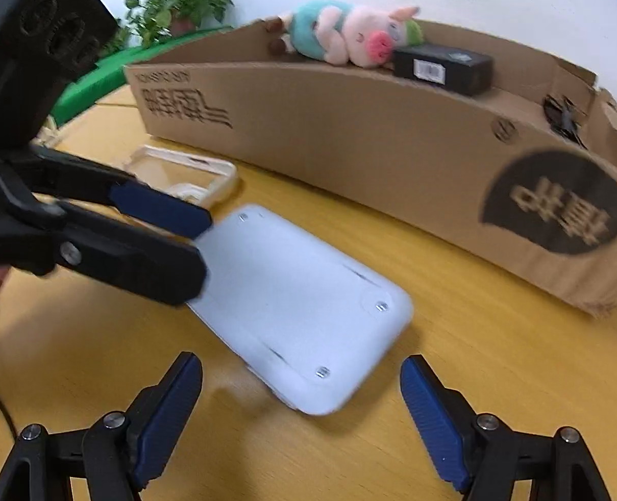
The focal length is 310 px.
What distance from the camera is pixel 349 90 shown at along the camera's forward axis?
0.130 metres

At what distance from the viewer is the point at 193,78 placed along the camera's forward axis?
188 millimetres

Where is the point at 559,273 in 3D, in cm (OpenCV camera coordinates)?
(12.4, 0.9, 11.7)

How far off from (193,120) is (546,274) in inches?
10.42

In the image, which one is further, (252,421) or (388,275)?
(388,275)

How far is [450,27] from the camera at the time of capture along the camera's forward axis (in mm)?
318

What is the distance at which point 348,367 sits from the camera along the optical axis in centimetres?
10.0

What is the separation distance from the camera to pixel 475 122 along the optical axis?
0.103 meters

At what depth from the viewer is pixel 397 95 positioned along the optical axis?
0.384 feet

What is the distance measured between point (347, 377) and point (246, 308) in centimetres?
4.8

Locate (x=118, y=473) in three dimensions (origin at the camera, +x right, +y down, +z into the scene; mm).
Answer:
(-43, 49, 47)

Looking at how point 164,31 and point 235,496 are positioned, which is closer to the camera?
point 235,496

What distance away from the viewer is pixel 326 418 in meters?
0.111

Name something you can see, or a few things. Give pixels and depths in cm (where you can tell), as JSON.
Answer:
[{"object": "cardboard box", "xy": [374, 146], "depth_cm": 14.6}, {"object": "clear phone case", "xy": [190, 172]}]

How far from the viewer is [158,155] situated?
0.876 feet

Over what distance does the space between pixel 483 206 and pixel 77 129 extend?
592mm

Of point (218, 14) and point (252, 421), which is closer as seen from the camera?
point (252, 421)

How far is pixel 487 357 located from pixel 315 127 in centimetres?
14.4
